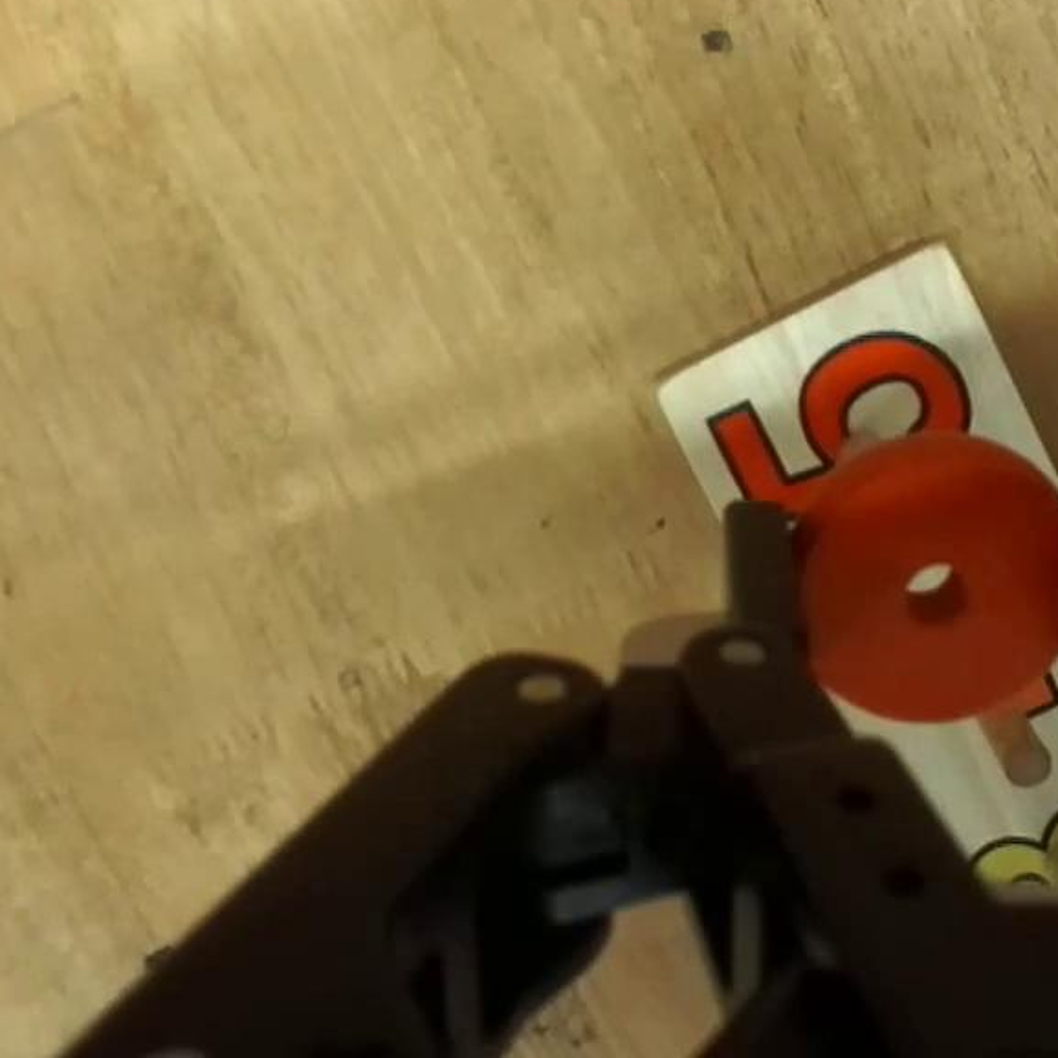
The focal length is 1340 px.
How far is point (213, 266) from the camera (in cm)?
22.9
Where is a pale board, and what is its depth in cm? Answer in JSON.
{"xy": [904, 303], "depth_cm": 22.7}
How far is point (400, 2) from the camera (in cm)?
22.1
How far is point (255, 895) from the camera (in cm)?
9.3
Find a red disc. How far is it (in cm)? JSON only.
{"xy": [937, 547], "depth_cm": 15.9}
